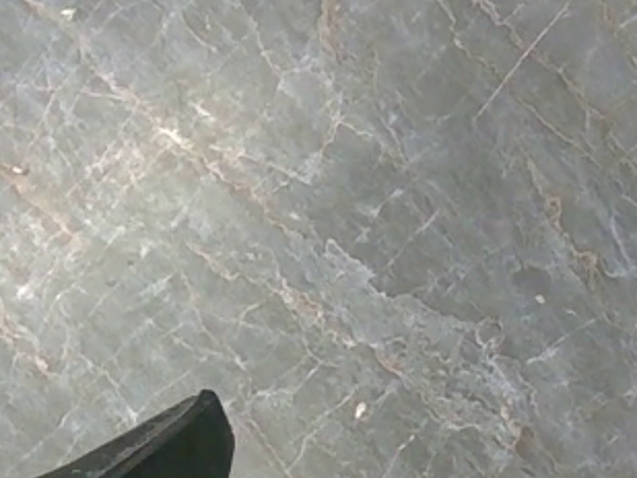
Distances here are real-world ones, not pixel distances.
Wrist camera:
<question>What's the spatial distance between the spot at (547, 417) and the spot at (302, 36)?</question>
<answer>0.160 m.</answer>
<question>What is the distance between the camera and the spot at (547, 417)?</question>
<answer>0.305 m.</answer>
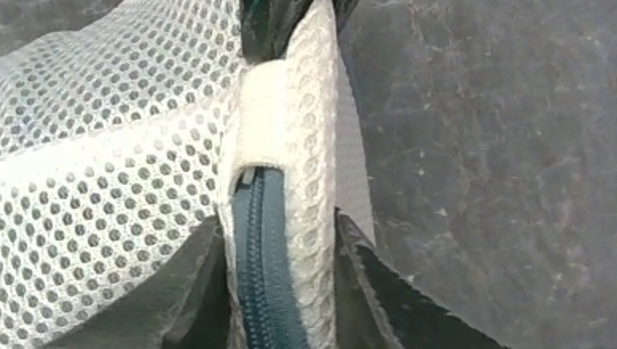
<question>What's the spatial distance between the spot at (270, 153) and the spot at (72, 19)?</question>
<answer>0.298 m.</answer>
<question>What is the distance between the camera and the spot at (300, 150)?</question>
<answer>0.123 m.</answer>
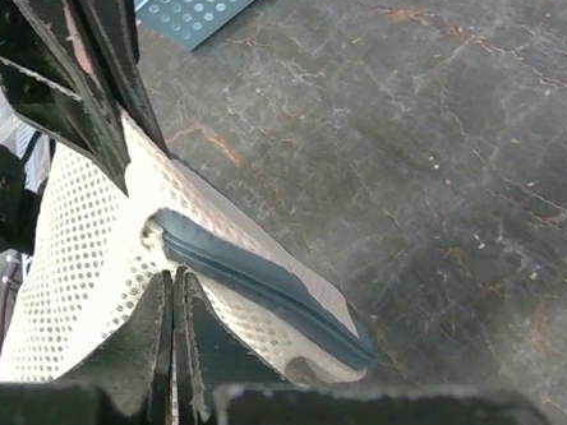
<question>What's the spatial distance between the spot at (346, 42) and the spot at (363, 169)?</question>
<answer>0.118 m.</answer>
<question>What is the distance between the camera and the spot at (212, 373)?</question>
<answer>0.080 m.</answer>
